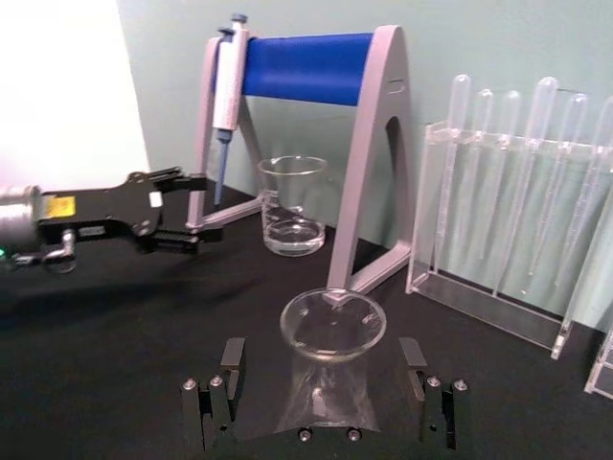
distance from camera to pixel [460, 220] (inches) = 17
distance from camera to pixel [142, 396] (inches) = 12
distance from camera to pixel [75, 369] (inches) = 13
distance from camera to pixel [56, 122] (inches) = 35
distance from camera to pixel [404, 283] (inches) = 18
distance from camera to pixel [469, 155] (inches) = 16
